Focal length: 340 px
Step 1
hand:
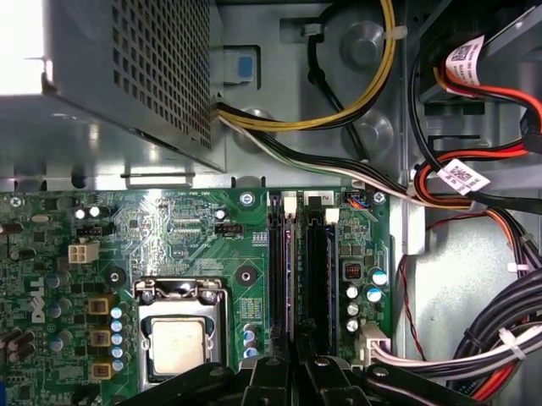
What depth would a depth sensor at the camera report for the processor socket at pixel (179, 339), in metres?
0.184 metres
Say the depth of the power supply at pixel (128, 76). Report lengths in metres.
0.072 metres
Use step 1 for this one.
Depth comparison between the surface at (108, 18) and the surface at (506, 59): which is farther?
the surface at (506, 59)
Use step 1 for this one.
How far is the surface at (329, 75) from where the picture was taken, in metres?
0.194 metres
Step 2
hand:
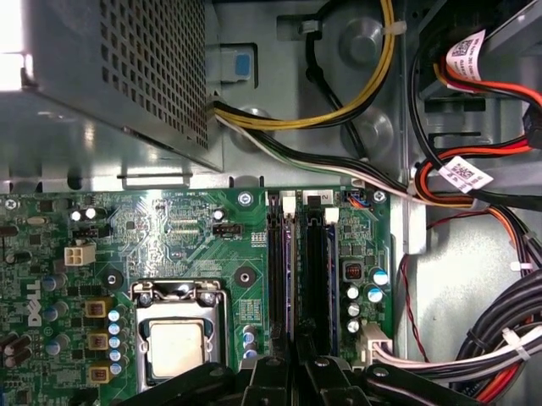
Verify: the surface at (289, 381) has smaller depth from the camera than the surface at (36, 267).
yes
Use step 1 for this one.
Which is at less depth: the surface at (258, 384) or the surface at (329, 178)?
the surface at (258, 384)
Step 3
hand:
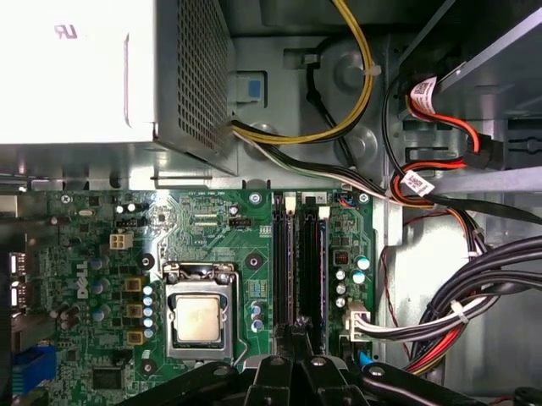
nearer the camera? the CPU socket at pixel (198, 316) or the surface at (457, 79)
the surface at (457, 79)
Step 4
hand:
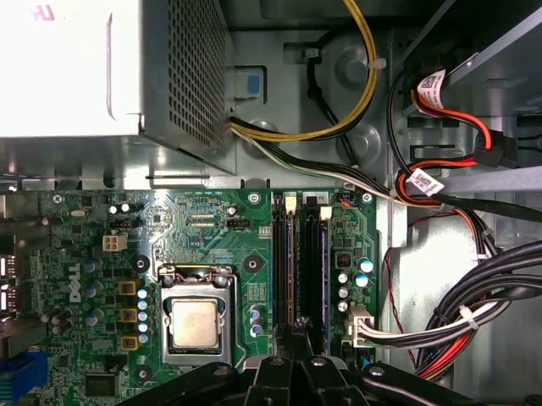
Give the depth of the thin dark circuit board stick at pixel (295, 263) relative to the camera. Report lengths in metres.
0.214 metres
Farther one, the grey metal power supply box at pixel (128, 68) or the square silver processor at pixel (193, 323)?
the square silver processor
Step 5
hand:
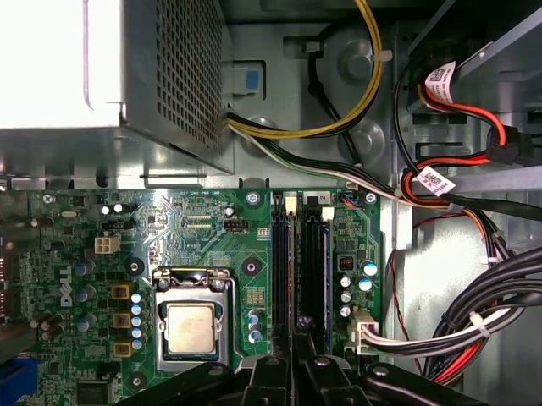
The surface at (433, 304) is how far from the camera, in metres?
0.220 metres
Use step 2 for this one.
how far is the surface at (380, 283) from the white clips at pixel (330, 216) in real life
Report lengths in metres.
0.046 metres
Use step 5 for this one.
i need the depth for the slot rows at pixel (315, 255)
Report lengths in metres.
0.200 metres
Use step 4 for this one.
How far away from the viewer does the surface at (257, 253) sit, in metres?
0.220 metres
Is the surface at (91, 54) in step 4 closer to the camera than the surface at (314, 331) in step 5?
yes
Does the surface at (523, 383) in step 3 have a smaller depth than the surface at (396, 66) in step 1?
no
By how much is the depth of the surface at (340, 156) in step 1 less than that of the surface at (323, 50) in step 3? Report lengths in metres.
0.039 metres
